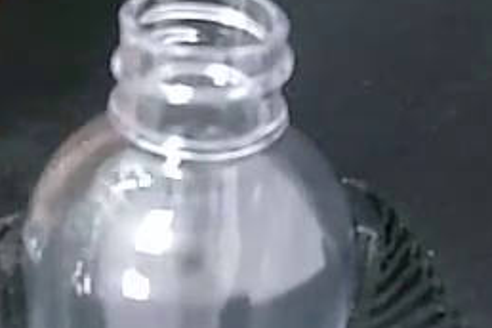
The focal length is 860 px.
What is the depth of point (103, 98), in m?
0.179
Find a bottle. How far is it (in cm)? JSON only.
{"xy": [189, 231], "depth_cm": 10.8}
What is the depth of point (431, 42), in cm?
18.2
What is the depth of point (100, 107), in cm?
18.0
